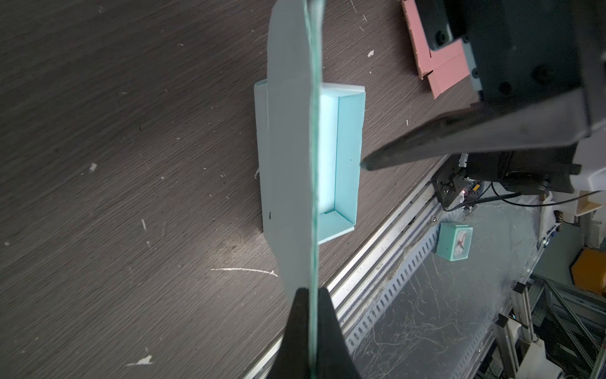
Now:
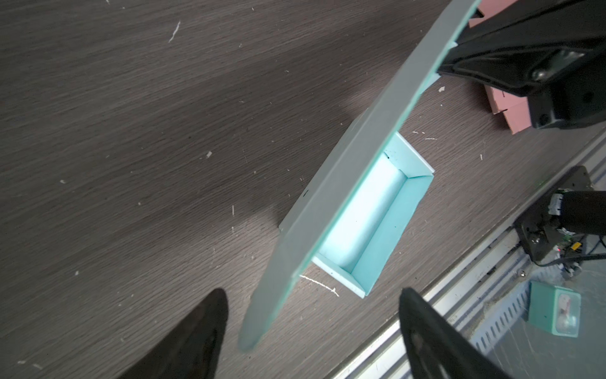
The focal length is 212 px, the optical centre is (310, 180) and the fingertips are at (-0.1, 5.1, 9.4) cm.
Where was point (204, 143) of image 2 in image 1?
[82, 154]
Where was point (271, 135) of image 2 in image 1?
[175, 131]
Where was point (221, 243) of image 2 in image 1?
[138, 260]
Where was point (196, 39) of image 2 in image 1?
out of view
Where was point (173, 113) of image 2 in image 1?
[16, 120]
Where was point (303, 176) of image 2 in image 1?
[224, 172]
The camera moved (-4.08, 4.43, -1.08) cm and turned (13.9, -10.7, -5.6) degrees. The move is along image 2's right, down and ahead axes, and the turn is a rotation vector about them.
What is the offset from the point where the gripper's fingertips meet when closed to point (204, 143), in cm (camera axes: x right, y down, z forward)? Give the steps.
In image 1: (82, 154)
Lens distortion: small
With the camera's turn undone = (82, 154) rotated by (-13.9, 10.7, 5.6) degrees = (156, 189)
Parallax in x = 156 − 204 = -48 px
Pixels from centre = 156 − 310 = -154 px
Depth = (focal length × move right − pixels from centre × move ahead) / parallax = (212 × (-4.08) − (-154) × (-1.08)) / (-48) = (-864.96 − 166.32) / (-48) = -1031.28 / (-48) = 21.5 cm
Right of the camera ≈ -10.8 cm
Down from the camera ≈ -3.6 cm
From the fingertips = (right, down, depth) − fingertips = (-10.8, -3.6, 21.5) − (-0.1, 5.1, 9.4) = (-10.7, -8.7, 12.1) cm
Between the fingers? no
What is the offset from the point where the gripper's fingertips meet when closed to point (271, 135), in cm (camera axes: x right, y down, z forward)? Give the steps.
In image 1: (175, 131)
Lens distortion: small
With the camera's turn undone = (175, 131) rotated by (-13.9, 10.7, 5.6) degrees = (231, 176)
Parallax in y = 176 − 135 = 41 px
Pixels from centre = 176 − 180 = -4 px
Depth = (focal length × move down − pixels from centre × move ahead) / parallax = (212 × 4.43 − (-4) × (-1.08)) / 41 = (939.16 − 4.32) / 41 = 934.84 / 41 = 22.8 cm
Right of the camera ≈ -4.2 cm
Down from the camera ≈ -4.6 cm
From the fingertips = (right, down, depth) − fingertips = (-4.2, -4.6, 22.8) − (-0.1, 5.1, 9.4) = (-4.1, -9.7, 13.4) cm
Between the fingers? no
